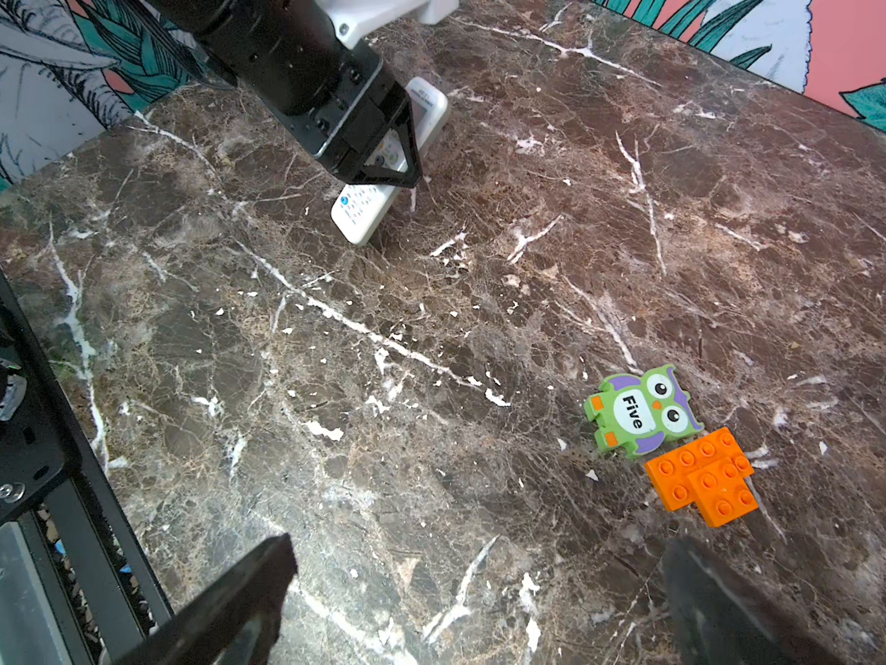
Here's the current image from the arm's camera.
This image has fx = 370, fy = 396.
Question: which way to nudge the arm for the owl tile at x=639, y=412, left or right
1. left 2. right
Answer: 2

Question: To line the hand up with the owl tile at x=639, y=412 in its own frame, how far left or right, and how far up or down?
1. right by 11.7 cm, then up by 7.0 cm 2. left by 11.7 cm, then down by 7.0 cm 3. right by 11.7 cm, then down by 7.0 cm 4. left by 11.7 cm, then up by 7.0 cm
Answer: 3

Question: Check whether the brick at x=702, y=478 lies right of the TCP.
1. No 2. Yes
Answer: 2

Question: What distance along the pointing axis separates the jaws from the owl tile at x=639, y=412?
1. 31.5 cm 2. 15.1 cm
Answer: 2

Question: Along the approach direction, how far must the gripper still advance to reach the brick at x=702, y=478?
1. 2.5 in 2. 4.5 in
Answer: 2

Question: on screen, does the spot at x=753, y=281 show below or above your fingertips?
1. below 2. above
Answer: 2

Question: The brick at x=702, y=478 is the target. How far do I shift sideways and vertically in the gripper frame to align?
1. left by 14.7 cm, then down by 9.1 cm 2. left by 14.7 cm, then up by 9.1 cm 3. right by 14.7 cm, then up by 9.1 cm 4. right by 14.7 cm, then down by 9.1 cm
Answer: 4

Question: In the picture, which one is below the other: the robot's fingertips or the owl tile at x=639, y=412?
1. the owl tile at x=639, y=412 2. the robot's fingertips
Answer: 2

